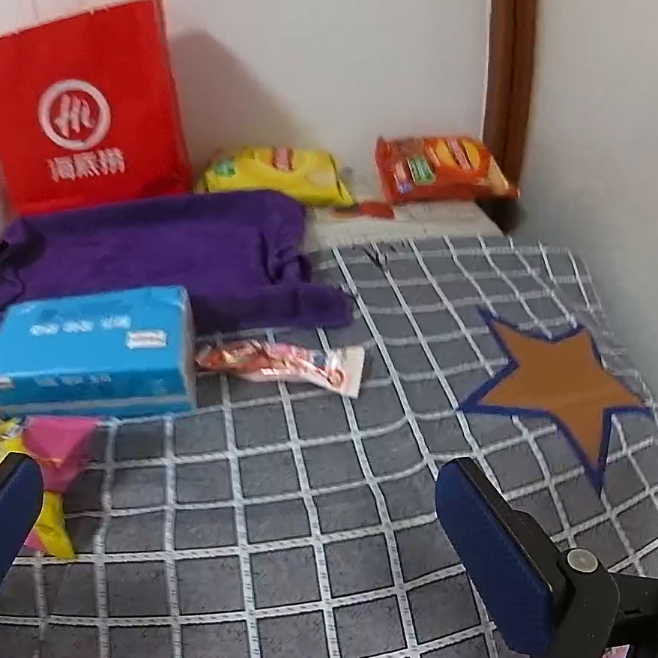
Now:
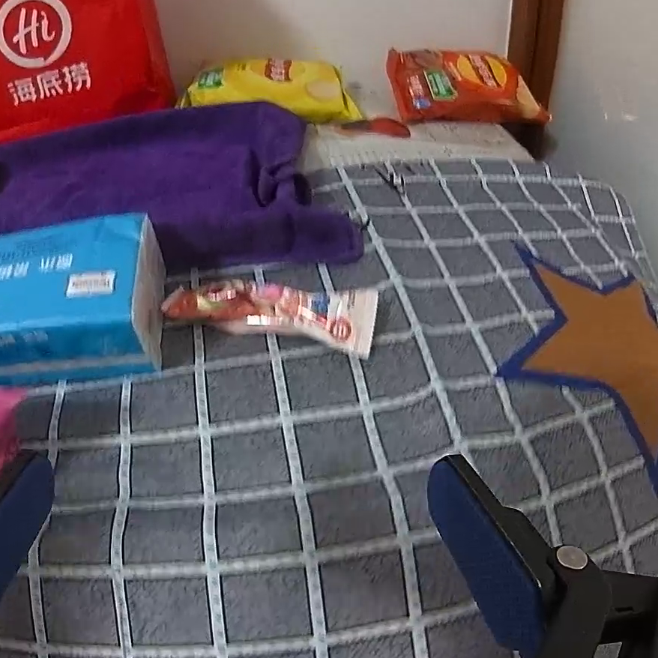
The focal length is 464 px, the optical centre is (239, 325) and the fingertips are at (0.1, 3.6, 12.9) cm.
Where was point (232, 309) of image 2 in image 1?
[251, 362]
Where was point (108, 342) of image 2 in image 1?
[159, 384]
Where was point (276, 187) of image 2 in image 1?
[284, 267]
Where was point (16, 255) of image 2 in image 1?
[79, 314]
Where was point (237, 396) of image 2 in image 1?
[257, 428]
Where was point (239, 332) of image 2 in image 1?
[256, 380]
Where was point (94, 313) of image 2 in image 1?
[150, 361]
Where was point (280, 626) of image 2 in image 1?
[296, 593]
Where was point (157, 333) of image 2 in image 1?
[193, 380]
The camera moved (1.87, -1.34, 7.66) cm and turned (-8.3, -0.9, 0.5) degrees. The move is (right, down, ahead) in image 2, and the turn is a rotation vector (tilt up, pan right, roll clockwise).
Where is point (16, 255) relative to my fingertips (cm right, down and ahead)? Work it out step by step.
In image 1: (79, 314)
Lens distortion: too large to triangulate
Depth by eye ≈ 24.9 cm
Right of the camera ≈ -13.2 cm
Down from the camera ≈ -4.1 cm
Offset = (right, down, depth) - fingertips = (-13.2, -4.1, 24.9) - (0.1, 3.6, 12.9) = (-13.3, -7.7, 12.0) cm
Between the fingers? no
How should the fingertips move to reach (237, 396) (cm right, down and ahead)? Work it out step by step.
In image 1: (257, 428)
Lens distortion: small
Corrected for the turn = (257, 428) rotated by (8.3, 0.9, -0.5) degrees = (264, 359)
Parallax in y = 359 - 396 = -37 px
Pixels from centre = 359 - 325 = 34 px
Depth = (focal length · move down - pixels from centre · move ahead) / parallax = (464 · (-1.34) - 34 · 7.66) / (-37) = (-621.76 - 260.44) / (-37) = -882.2 / (-37) = 23.8 cm
Right of the camera = (x - centre x) · depth / focal length = (237 - 239) · 23.8 / 464 = -0.1 cm
Down from the camera = (y - centre y) · depth / focal length = (396 - 325) · 23.8 / 464 = 3.6 cm
Offset = (right, down, depth) - fingertips = (-0.1, 3.6, 23.8) - (0.1, 3.6, 12.9) = (-0.2, 0.0, 10.9) cm
Between the fingers? no
